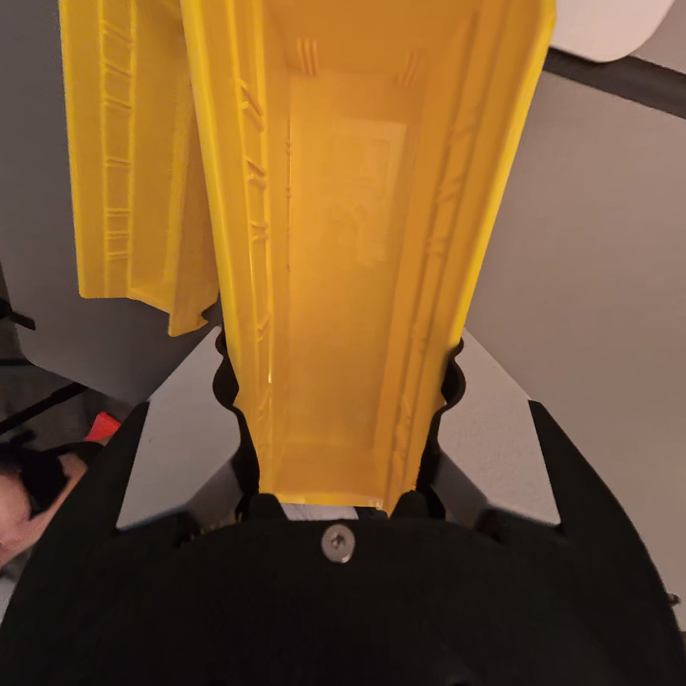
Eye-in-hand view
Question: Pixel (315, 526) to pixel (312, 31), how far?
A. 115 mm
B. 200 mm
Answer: B

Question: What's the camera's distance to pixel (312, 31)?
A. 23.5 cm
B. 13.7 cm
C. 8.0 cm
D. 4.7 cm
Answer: B

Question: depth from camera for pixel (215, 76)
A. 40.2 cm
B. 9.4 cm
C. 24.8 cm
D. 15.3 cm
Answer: B

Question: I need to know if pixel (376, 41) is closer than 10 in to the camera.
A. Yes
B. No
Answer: A

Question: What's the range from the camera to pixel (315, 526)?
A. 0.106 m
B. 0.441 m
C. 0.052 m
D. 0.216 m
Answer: C

